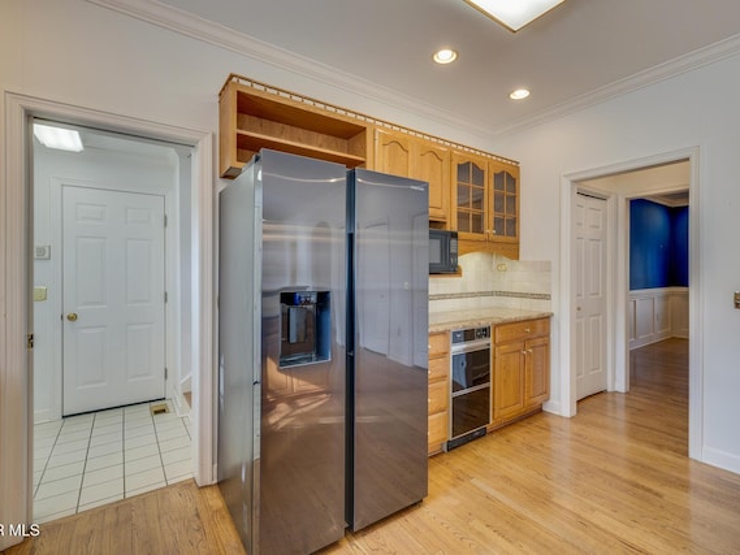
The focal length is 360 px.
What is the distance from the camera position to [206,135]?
2.30 meters

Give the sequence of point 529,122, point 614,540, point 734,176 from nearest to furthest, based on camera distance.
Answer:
point 614,540, point 734,176, point 529,122

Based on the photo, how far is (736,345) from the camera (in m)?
2.30

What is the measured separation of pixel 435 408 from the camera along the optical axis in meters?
2.56

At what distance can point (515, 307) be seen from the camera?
12.1 feet

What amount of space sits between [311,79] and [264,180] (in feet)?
5.06

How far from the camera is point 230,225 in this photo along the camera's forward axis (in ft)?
6.73

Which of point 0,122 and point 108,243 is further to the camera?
point 108,243

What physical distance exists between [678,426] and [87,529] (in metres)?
4.28

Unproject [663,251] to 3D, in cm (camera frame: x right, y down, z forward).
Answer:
(562, -50, 657)

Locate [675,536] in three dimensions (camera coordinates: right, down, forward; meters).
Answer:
(1.58, 1.34, 1.78)

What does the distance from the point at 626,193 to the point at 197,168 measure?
4346mm

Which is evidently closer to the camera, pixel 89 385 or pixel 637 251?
pixel 89 385

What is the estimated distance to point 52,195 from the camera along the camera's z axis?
344cm

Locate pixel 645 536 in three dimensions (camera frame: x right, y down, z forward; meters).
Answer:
(1.43, 1.33, 1.78)

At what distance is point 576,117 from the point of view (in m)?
3.17

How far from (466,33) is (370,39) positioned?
62cm

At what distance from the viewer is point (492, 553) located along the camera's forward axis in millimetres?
1724

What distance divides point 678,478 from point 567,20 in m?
2.99

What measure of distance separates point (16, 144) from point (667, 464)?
4.34 metres

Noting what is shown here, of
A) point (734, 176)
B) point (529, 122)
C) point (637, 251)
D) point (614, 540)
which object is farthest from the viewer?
point (637, 251)

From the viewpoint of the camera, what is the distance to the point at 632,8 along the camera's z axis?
1.97 metres

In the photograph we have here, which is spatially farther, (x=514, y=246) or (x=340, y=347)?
(x=514, y=246)
